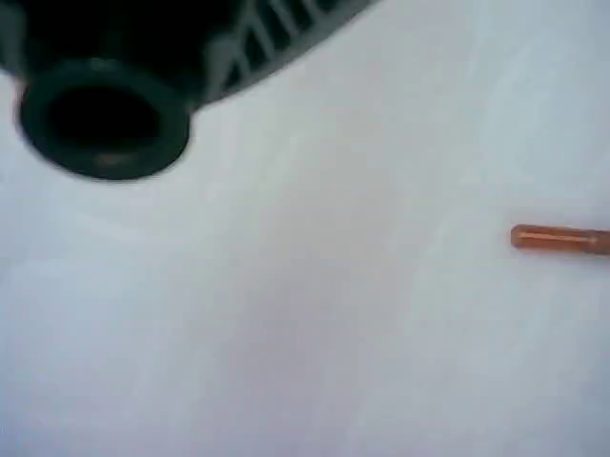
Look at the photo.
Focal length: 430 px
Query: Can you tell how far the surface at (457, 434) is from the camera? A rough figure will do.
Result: 290 mm
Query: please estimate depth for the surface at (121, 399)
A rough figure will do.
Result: 317 mm
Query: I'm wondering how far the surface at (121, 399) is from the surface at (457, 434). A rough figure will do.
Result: 240 mm
